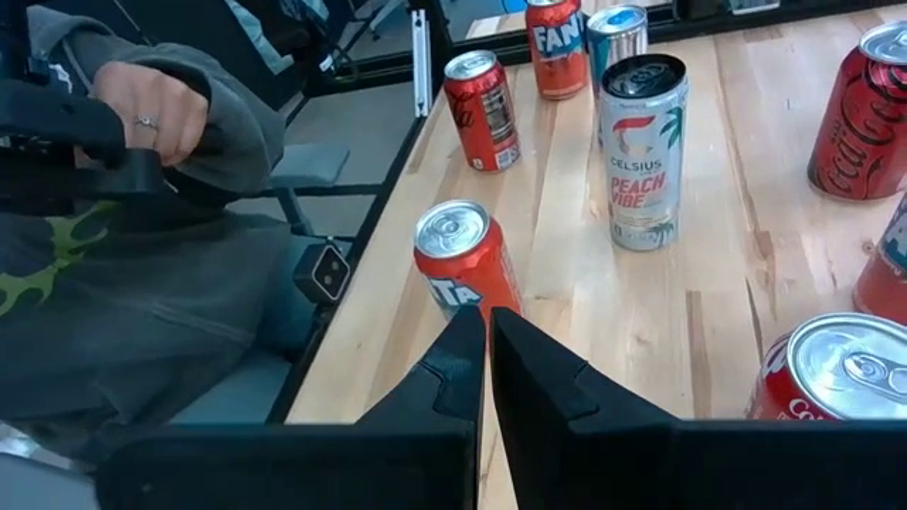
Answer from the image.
In this image, is the red cola can located at (x=858, y=162) less than 800 mm from the tips of the fingers? (yes/no) Answer: yes
Looking through the wrist camera, do I go up or down to face the silver canned beverage located at (x=644, y=82) head-on? Answer: up
How much does the wrist need to advance for the fingertips to be even with the silver canned beverage located at (x=644, y=82)? A rough figure will do. Answer: 235 mm
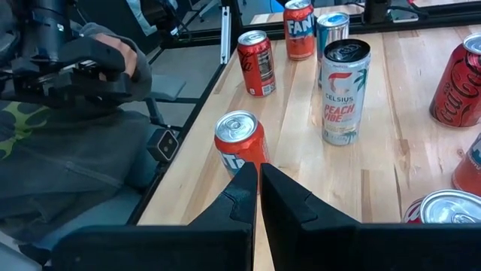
In this image, is the red cola can located at (x=455, y=108) less than 900 mm from the tips of the fingers? (yes/no) Answer: yes
Looking through the wrist camera, do I go up or down to face the silver canned beverage located at (x=346, y=59) head-on? Answer: up
How much does the wrist need to advance for the fingertips to be even with the silver can located at (x=333, y=22)? A rough figure will do. Answer: 354 mm
